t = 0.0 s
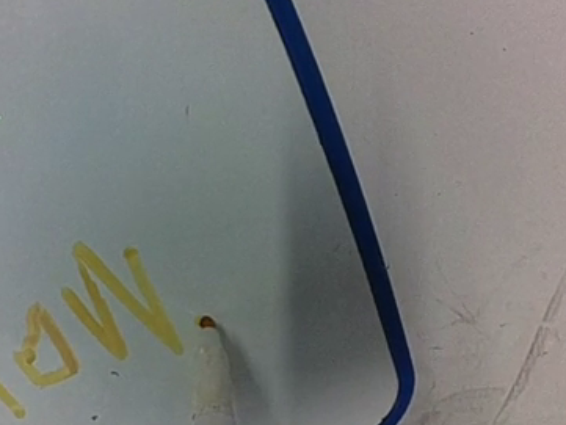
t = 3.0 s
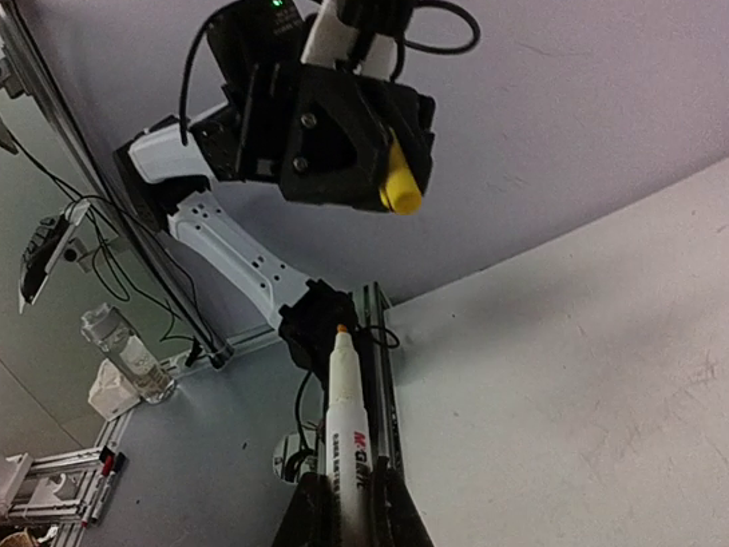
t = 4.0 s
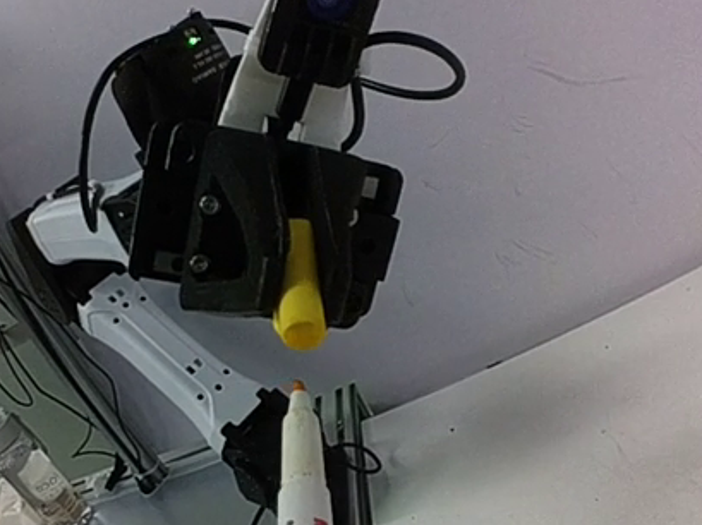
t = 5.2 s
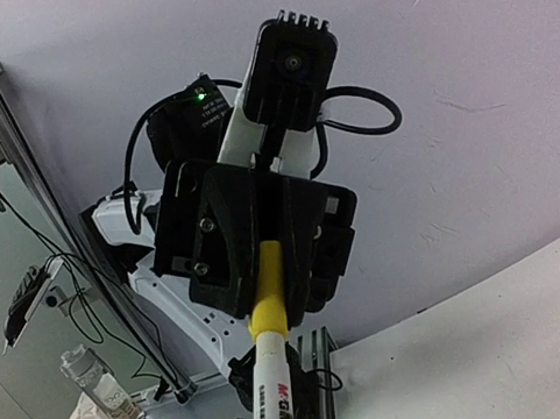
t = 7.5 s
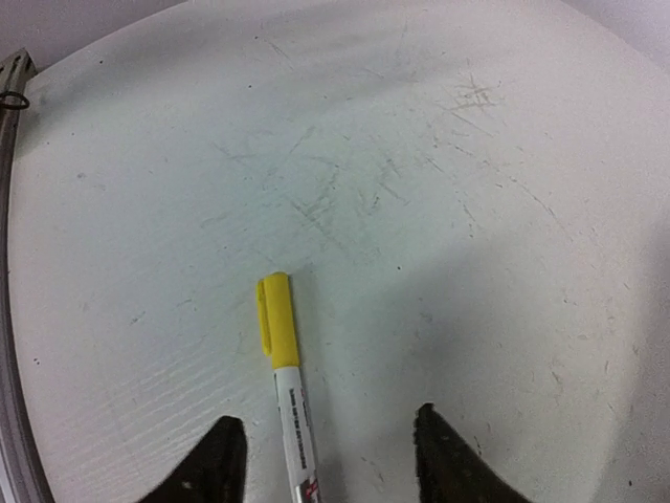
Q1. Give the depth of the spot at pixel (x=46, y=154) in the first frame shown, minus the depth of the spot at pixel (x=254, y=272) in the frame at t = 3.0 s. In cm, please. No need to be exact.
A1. -44 cm

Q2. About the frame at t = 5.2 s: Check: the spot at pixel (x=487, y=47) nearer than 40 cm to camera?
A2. no

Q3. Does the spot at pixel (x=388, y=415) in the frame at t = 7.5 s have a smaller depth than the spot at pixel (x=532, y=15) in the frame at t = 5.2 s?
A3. yes

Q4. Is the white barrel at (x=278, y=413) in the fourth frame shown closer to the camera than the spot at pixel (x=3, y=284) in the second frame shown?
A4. yes

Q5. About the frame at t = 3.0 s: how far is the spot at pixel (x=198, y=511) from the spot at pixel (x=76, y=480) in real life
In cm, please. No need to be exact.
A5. 34 cm

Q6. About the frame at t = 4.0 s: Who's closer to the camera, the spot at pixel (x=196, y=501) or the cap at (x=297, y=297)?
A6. the cap at (x=297, y=297)

